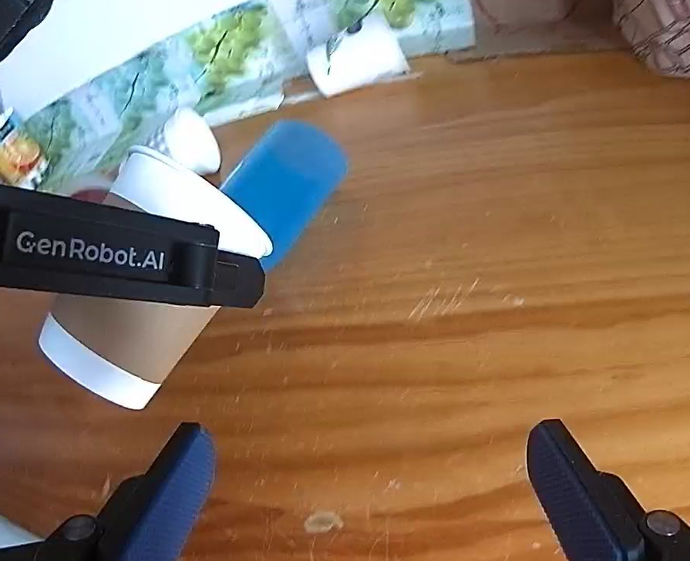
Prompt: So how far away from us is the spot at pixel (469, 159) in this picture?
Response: about 0.332 meters

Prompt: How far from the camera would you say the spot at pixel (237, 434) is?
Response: about 0.255 meters

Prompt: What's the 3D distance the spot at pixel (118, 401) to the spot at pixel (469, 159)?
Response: about 0.281 meters

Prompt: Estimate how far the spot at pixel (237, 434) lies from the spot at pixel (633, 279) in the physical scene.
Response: about 0.238 meters

